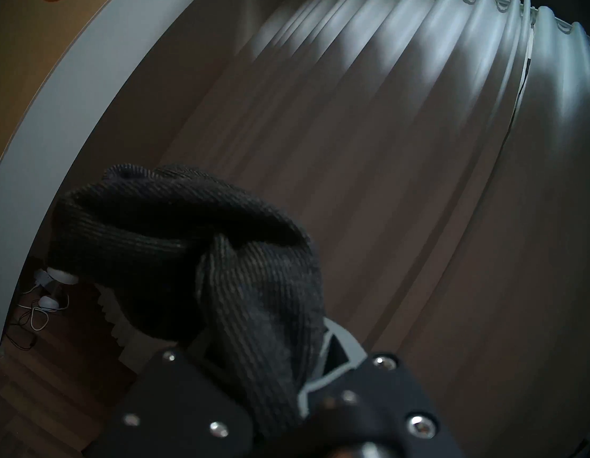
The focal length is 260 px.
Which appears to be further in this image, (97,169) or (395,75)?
(97,169)

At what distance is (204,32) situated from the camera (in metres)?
1.686

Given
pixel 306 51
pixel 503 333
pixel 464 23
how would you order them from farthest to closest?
pixel 306 51 > pixel 464 23 > pixel 503 333

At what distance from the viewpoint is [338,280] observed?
93.3 centimetres

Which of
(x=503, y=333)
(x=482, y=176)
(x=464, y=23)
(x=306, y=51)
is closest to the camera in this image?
(x=503, y=333)

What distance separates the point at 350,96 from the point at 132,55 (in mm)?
940

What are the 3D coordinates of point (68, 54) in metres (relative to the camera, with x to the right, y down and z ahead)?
(-0.671, -0.532, 0.586)

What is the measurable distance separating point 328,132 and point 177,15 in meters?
0.769

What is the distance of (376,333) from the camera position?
80.1 centimetres

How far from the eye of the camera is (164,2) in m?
0.719

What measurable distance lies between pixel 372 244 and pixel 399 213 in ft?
0.490

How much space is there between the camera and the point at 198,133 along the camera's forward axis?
171.1 centimetres

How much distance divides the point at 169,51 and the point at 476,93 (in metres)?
1.833

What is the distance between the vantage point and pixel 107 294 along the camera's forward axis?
150.0cm

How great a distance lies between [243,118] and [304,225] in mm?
890

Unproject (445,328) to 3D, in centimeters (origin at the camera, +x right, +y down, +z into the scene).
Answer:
(45.7, 29.6, 74.0)

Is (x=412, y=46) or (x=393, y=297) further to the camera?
(x=412, y=46)

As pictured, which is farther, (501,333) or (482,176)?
(482,176)

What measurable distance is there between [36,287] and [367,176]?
6.103ft

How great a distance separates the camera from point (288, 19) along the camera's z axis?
71.18 inches

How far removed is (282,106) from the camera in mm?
1422

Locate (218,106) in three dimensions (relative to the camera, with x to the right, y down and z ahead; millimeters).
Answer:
(-530, -859, 1740)

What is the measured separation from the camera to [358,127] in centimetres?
112.8
